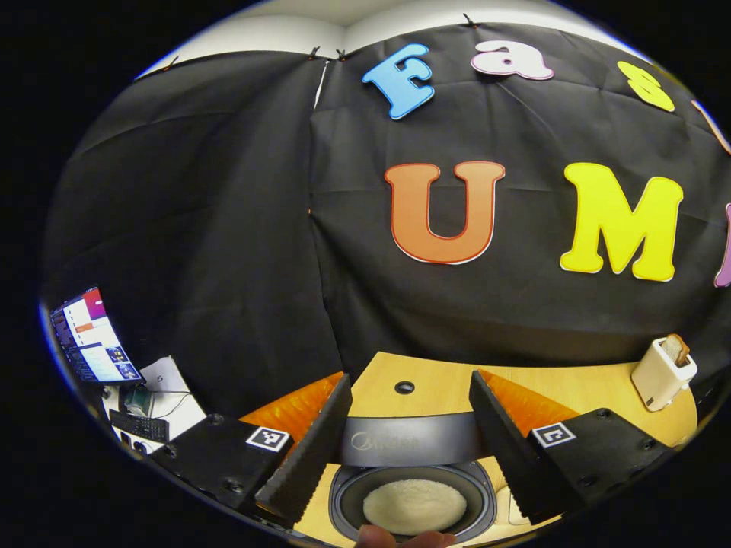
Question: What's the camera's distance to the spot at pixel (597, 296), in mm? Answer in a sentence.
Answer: Measured from the camera, the spot at pixel (597, 296) is 372 millimeters away.

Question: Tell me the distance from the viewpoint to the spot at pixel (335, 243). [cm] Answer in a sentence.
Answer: The spot at pixel (335, 243) has a depth from the camera of 77.0 centimeters.

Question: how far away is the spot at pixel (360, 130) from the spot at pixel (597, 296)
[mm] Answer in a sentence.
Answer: A straight line from the spot at pixel (597, 296) to the spot at pixel (360, 130) would be 858 millimeters long.

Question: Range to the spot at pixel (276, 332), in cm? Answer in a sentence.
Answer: In this image, the depth of the spot at pixel (276, 332) is roughly 77.4 centimeters.

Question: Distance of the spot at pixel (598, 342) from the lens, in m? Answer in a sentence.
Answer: From where the picture was taken, the spot at pixel (598, 342) is about 0.391 meters away.

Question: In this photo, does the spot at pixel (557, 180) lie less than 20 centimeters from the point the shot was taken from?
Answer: No.

